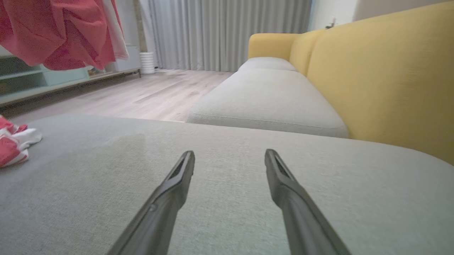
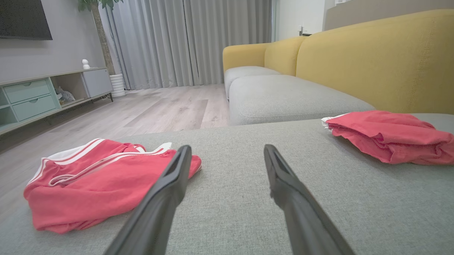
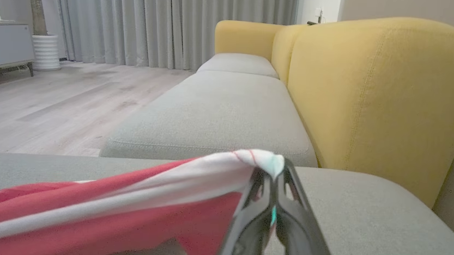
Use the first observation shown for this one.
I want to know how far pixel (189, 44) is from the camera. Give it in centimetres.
About 350.9 cm.

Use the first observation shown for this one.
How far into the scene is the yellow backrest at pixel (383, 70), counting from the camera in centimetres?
About 48.8 cm.

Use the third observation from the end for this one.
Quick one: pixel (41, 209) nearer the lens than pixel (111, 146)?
Yes.

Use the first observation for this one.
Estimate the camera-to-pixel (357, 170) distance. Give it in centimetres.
About 27.6 cm.

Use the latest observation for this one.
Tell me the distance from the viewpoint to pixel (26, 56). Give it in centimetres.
About 281.7 cm.

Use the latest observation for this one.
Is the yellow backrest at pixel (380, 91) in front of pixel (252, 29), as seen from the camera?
Yes.

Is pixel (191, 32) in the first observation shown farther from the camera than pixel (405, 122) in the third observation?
Yes.

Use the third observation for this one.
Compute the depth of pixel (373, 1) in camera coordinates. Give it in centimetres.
About 123.1 cm.

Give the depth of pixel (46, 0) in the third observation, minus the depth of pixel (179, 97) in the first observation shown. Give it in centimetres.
162.5 cm.

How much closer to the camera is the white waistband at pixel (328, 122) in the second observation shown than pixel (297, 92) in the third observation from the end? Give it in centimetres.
41.6 cm.

